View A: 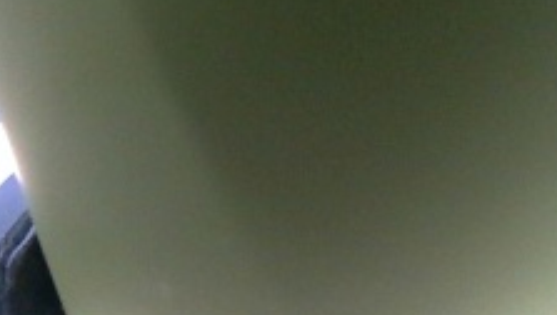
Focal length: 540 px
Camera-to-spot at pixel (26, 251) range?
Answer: 7.2 centimeters
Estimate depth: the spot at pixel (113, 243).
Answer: 5.5 centimeters
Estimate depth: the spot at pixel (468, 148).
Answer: 4.5 centimeters
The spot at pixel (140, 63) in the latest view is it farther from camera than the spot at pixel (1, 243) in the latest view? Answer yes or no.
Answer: No
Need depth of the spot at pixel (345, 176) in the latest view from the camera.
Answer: 4.6 centimeters
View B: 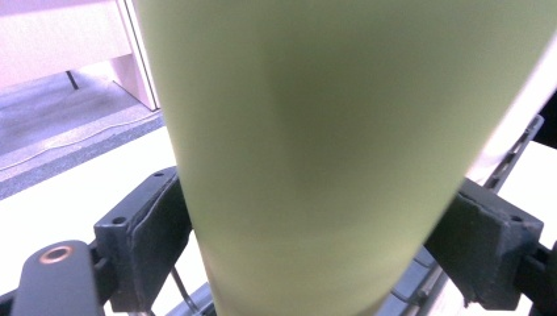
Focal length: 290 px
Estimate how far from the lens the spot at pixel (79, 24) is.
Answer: 123.5 centimeters
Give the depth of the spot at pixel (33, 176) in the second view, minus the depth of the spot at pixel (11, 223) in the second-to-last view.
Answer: 114.6 centimeters
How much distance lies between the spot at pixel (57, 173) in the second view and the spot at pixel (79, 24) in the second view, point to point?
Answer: 65.6 centimeters
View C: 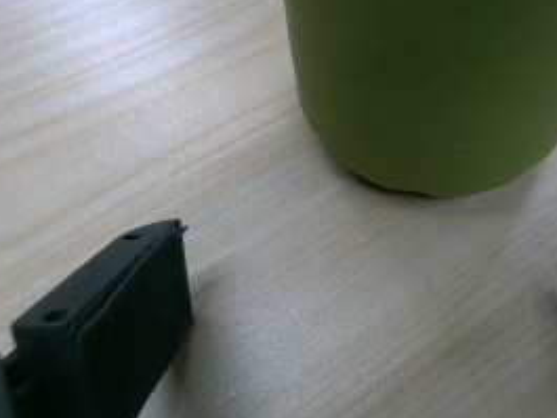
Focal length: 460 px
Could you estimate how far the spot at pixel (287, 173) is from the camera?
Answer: 12.1 centimeters
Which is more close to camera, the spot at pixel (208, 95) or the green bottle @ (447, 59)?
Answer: The green bottle @ (447, 59)
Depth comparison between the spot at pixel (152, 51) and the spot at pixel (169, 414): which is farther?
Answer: The spot at pixel (152, 51)
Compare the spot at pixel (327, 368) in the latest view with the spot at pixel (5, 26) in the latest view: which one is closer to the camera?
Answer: The spot at pixel (327, 368) in the latest view
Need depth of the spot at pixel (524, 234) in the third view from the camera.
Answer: 10.5 centimeters
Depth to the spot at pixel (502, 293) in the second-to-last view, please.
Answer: 6.9 centimeters
